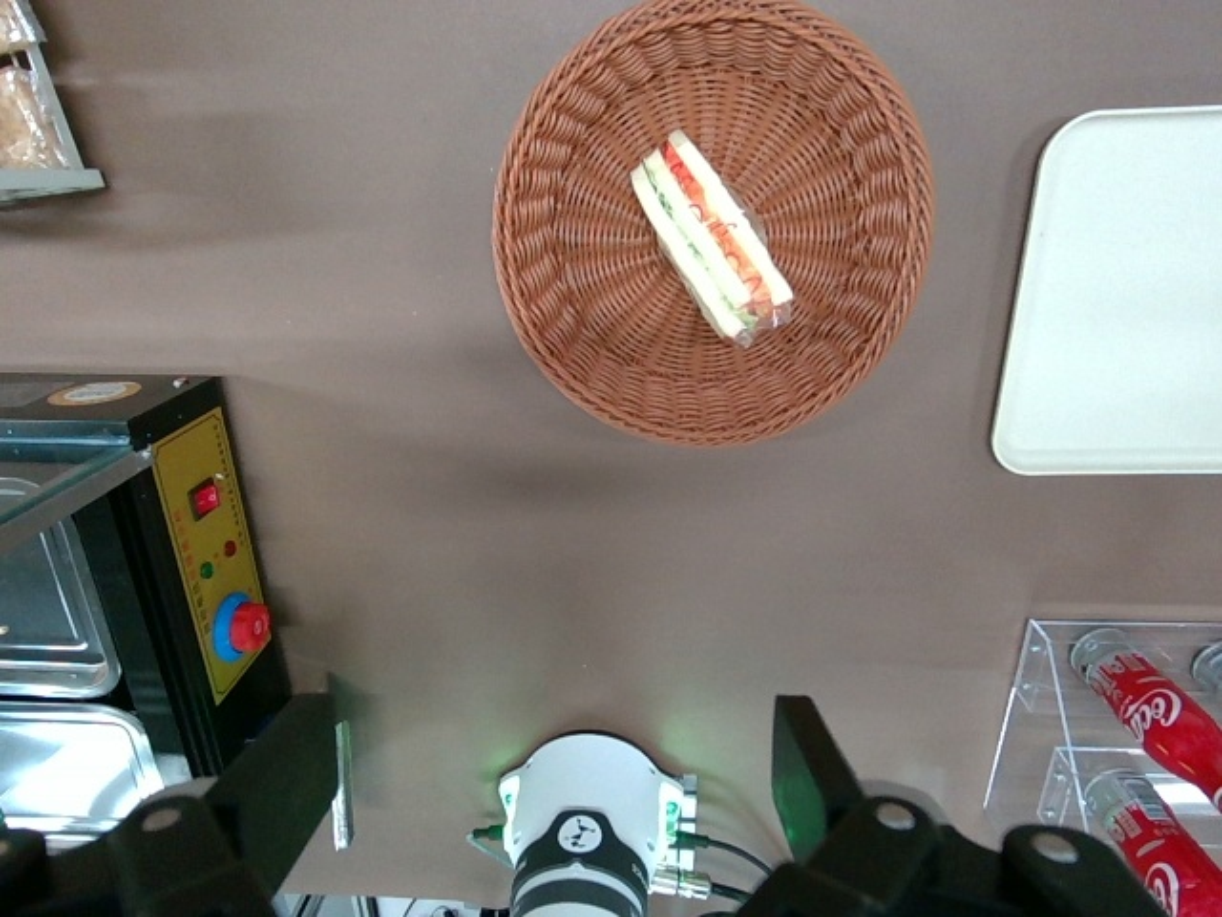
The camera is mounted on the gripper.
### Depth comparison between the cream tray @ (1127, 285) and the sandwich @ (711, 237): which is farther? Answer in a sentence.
That's the cream tray.

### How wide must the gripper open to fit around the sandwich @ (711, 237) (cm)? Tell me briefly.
About 5 centimeters, judging by the image.

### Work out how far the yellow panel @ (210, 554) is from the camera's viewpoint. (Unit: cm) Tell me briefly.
Estimated at 60 centimeters.

